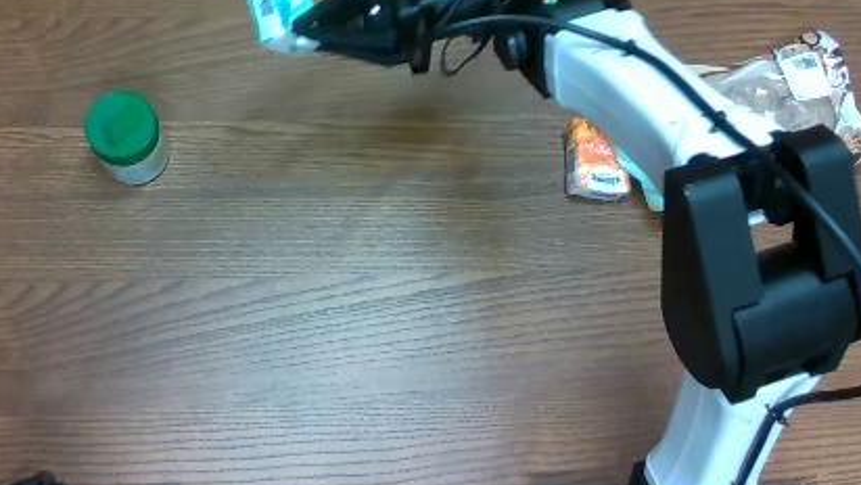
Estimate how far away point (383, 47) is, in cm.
72.5
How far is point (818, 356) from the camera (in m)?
0.520
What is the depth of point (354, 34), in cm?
72.3
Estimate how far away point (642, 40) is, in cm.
61.1
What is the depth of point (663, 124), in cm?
53.7
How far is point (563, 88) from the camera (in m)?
0.649
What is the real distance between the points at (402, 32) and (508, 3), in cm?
8.1
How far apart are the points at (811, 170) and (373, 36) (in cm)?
32.6
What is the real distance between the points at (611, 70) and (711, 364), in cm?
18.6
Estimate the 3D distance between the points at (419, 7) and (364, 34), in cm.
5.1
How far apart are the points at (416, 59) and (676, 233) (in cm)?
30.9
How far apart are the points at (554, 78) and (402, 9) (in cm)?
12.1
